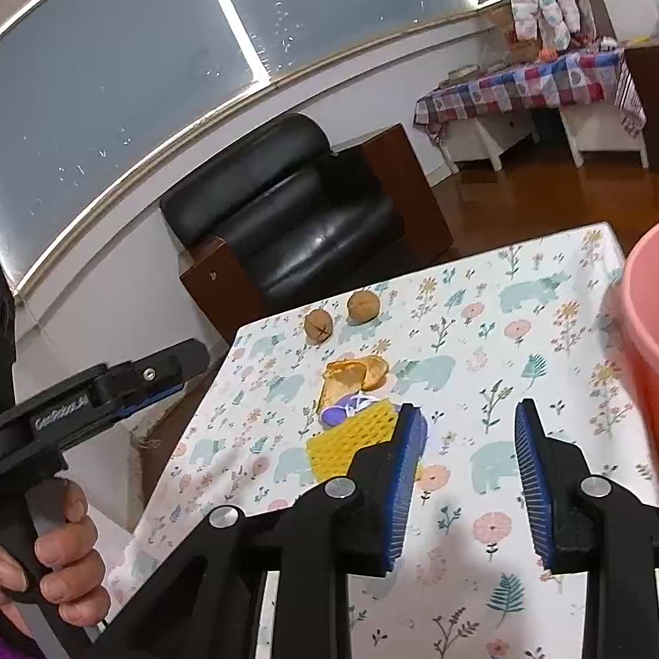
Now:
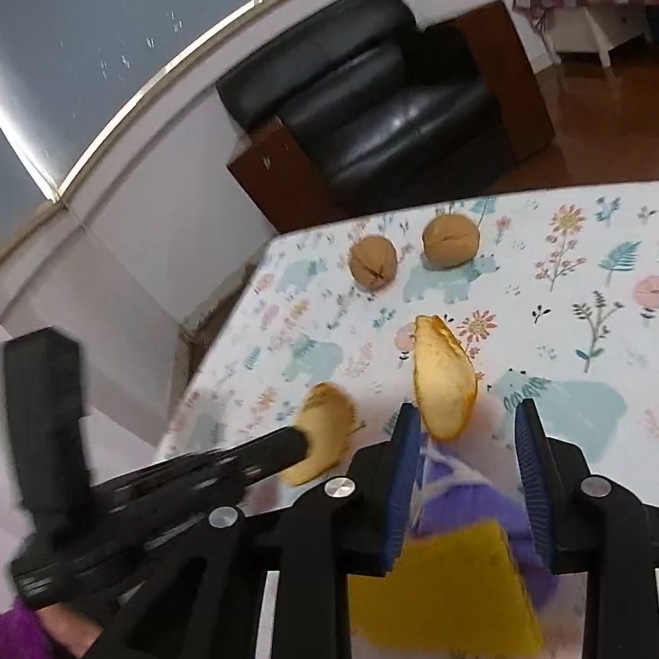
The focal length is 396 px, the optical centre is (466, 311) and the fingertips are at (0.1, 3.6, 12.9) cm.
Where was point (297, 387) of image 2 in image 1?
[276, 404]
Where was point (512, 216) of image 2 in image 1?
[397, 289]
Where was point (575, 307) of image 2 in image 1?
[431, 327]
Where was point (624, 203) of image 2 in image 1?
[458, 270]
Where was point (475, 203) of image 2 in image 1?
[377, 285]
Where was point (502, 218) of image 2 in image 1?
[392, 291]
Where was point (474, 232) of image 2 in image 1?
[376, 300]
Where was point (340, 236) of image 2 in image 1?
[292, 317]
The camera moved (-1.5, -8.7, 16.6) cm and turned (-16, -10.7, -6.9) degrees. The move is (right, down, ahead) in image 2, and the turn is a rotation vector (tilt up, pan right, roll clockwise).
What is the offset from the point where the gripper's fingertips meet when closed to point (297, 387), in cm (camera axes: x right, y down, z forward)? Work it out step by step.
Match in image 1: (276, 404)
Lens distortion: significant, but it mostly cancels in the depth
Corrected for the turn = (276, 404) rotated by (16, 10.7, 6.9) degrees = (361, 272)
Parallax in y = 272 - 387 = -115 px
Pixels from centre = 272 - 311 = -39 px
Depth = (focal length * move down - pixels from centre * move ahead) / parallax = (396 * (-8.7) - (-39) * 16.6) / (-115) = (-3445.2 - (-647.4)) / (-115) = -2797.8 / (-115) = 24.3 cm
Right of the camera ≈ -11.3 cm
Down from the camera ≈ 5.0 cm
Offset = (right, down, depth) - fingertips = (-11.3, 5.0, 24.3) - (0.1, 3.6, 12.9) = (-11.4, 1.4, 11.4) cm
Between the fingers? no
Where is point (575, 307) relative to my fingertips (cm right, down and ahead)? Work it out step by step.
Match in image 1: (431, 327)
Lens distortion: small
Corrected for the turn = (431, 327) rotated by (16, 10.7, 6.9) degrees = (511, 215)
Parallax in y = 215 - 307 = -92 px
Pixels from centre = 215 - 311 = -96 px
Depth = (focal length * move down - pixels from centre * move ahead) / parallax = (396 * (-8.7) - (-96) * 16.6) / (-92) = (-3445.2 - (-1593.6)) / (-92) = -1851.6 / (-92) = 20.1 cm
Right of the camera = (x - centre x) * depth / focal length = (575 - 466) * 20.1 / 396 = 5.5 cm
Down from the camera = (y - centre y) * depth / focal length = (307 - 311) * 20.1 / 396 = -0.2 cm
Offset = (right, down, depth) - fingertips = (5.5, -0.2, 20.1) - (0.1, 3.6, 12.9) = (5.4, -3.8, 7.2) cm
Between the fingers? no
